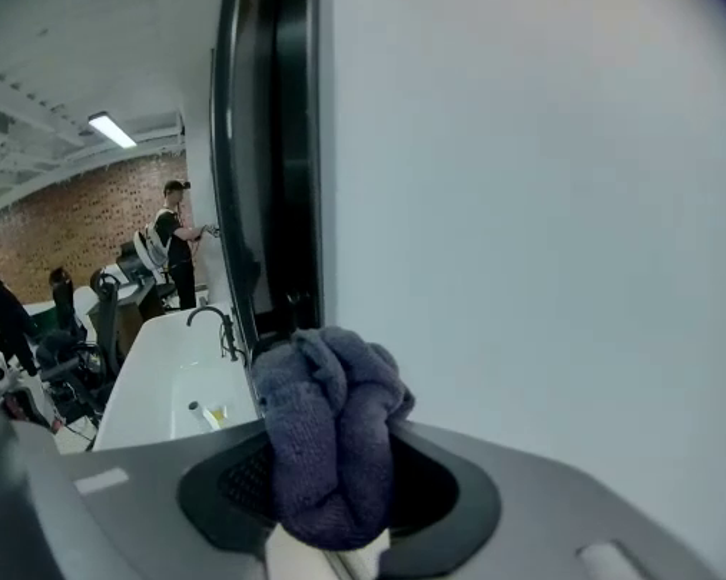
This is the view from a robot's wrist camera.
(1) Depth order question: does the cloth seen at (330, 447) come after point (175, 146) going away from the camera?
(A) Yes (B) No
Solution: (B)
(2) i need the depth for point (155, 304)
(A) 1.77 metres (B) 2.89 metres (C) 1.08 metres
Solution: (A)
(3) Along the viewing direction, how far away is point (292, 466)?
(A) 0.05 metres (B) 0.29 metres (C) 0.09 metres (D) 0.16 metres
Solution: (A)
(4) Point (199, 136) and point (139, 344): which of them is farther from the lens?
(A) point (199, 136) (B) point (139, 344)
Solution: (A)
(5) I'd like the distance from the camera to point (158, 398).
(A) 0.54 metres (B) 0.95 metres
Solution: (B)
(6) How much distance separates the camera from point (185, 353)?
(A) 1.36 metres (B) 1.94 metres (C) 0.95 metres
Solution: (A)
